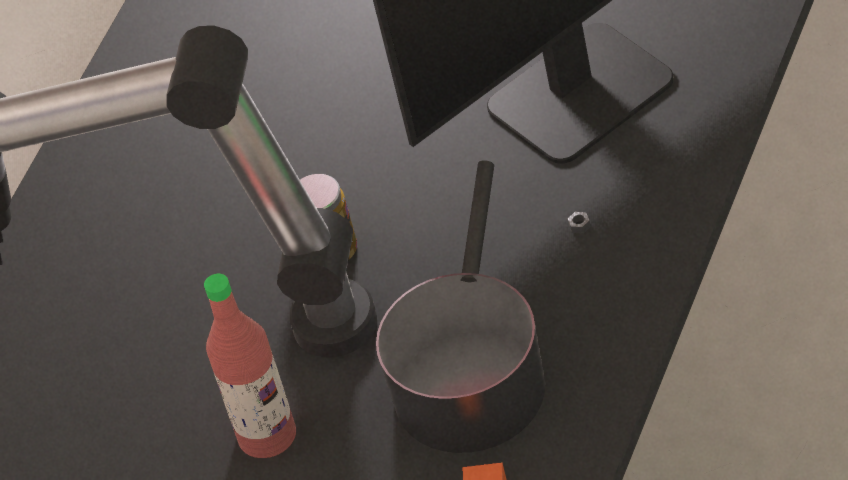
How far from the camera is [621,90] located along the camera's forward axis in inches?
170.72

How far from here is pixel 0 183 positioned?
4.015 meters

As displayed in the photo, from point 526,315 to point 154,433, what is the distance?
50.6 centimetres

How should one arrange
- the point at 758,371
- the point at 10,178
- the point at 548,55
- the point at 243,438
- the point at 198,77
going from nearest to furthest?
the point at 198,77
the point at 243,438
the point at 548,55
the point at 758,371
the point at 10,178

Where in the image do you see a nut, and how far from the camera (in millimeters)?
[579, 218], 4204 millimeters

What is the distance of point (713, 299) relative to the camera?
5.301 m

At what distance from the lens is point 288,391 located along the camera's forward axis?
4.102m

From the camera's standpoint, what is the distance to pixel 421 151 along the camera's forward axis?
4.338 metres

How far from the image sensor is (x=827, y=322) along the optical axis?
17.157 feet

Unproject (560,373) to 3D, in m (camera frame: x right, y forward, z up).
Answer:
(0.173, 4.047, -0.169)

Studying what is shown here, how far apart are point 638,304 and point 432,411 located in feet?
1.111

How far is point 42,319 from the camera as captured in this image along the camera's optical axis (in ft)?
13.956

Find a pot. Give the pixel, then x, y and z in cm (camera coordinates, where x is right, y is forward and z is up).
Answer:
[463, 351], at (5.1, 409.1, -14.3)

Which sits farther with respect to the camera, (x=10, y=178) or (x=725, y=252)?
(x=10, y=178)

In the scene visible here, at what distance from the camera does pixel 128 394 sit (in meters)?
4.144

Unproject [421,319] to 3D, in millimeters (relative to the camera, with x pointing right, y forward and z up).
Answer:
(-3, 4069, -101)

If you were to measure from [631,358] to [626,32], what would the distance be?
57.8 cm

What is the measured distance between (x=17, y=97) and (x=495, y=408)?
70.1 centimetres

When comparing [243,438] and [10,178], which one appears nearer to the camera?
[243,438]
